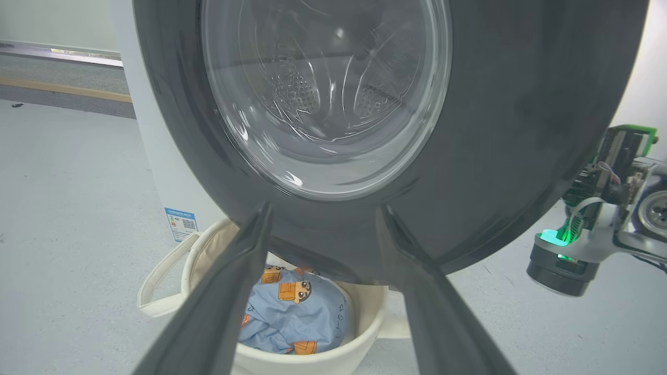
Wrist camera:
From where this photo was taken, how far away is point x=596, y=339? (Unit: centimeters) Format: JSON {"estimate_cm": 57.7}
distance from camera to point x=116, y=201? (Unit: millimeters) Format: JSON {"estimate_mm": 725}
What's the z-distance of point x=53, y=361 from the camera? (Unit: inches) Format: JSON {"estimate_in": 15.7}
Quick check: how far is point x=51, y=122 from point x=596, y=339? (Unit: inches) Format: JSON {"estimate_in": 78.4}
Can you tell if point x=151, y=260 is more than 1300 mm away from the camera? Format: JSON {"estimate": false}
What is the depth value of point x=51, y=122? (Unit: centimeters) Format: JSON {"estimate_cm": 104.0}
